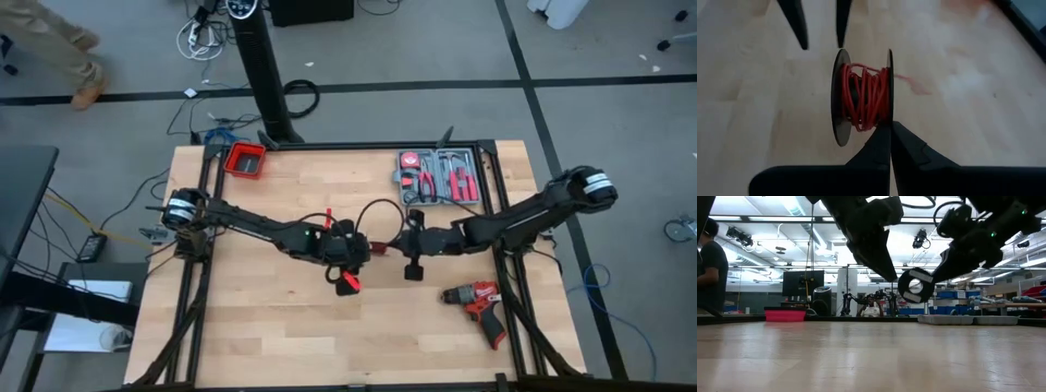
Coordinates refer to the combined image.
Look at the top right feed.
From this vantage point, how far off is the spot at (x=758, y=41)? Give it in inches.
9.7 inches
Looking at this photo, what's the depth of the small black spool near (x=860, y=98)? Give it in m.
0.111 meters
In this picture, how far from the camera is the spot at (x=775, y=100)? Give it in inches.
8.0 inches
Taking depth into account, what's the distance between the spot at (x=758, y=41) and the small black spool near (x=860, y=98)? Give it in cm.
21.9 centimeters
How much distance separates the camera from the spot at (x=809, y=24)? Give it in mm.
283 millimeters
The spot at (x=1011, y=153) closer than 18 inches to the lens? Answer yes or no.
Yes
